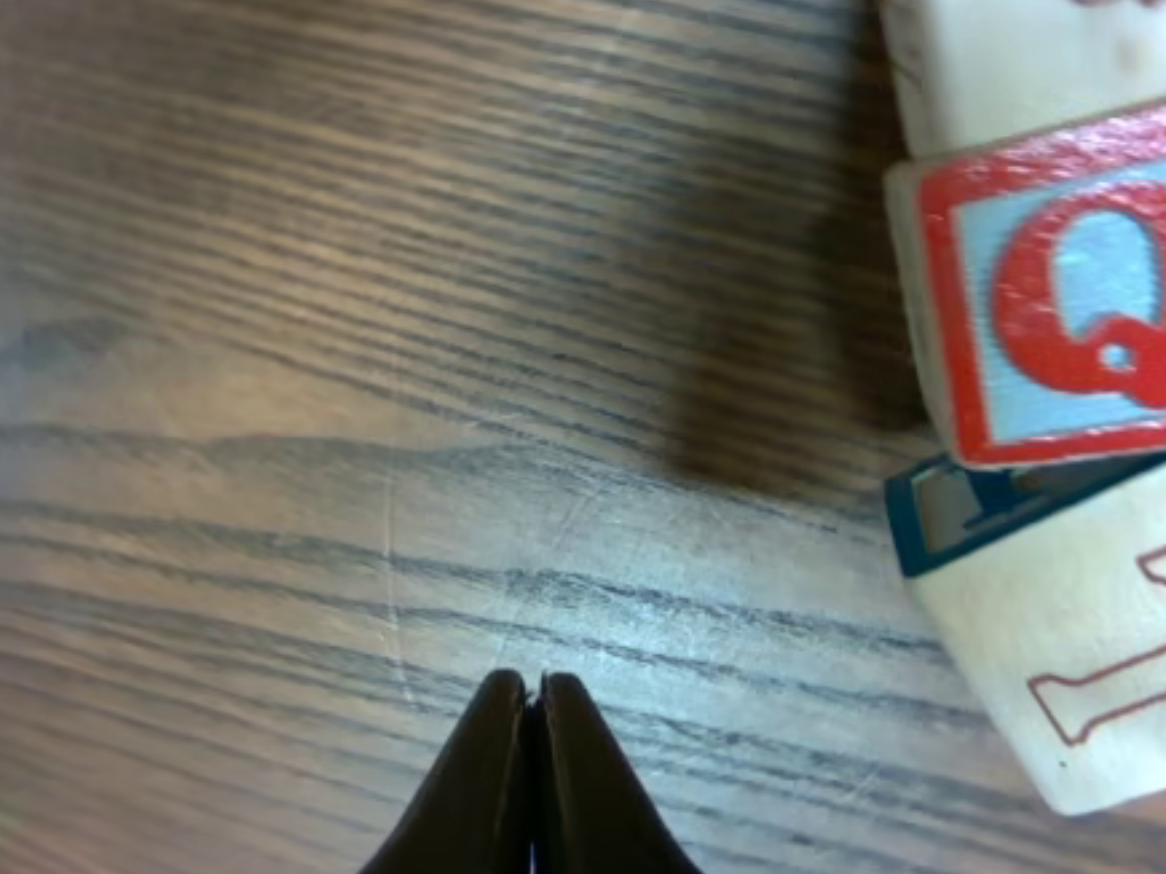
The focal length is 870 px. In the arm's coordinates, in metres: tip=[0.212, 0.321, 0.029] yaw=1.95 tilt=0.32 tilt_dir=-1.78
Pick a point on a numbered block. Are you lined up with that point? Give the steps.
Numbered block: pixel (1100, 580)
Going straight down, the gripper lands at: (598, 570)
Gap right in the picture: about 0.054 m
Gap up in the picture: about 0.020 m
Picture right, in the arm's axes = (cos(yaw), sin(yaw)) = (cos(1.95), sin(1.95)) = (-0.370, 0.929)
Picture up, in the arm's axes = (-sin(yaw), cos(yaw)) = (-0.929, -0.370)
Move = gap right * picture right + gap up * picture up = 0.054 * (-0.370, 0.929) + 0.020 * (-0.929, -0.370) = (-0.039, 0.043) m
New position = tip + move = (0.212, 0.321) + (-0.039, 0.043) = (0.173, 0.364) m
Length of the move = sqrt((-0.039)^2 + 0.043^2) = 0.058 m
Lined up (within 0.02 m)? 0.058 >= 0.02, so no
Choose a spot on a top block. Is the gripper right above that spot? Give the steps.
Top block: pixel (1062, 20)
Going straight down, the gripper lands at: (598, 570)
Gap right in the picture: about 0.044 m
Gap up in the picture: about 0.071 m
Picture right, in the arm's axes = (cos(yaw), sin(yaw)) = (cos(1.95), sin(1.95)) = (-0.370, 0.929)
Picture up, in the arm's axes = (-sin(yaw), cos(yaw)) = (-0.929, -0.370)
Move = gap right * picture right + gap up * picture up = 0.044 * (-0.370, 0.929) + 0.071 * (-0.929, -0.370) = (-0.082, 0.015) m
New position = tip + move = (0.212, 0.321) + (-0.082, 0.015) = (0.130, 0.336) m
Length of the move = sqrt((-0.082)^2 + 0.015^2) = 0.083 m
Lined up (within 0.02 m)? 0.083 >= 0.02, so no
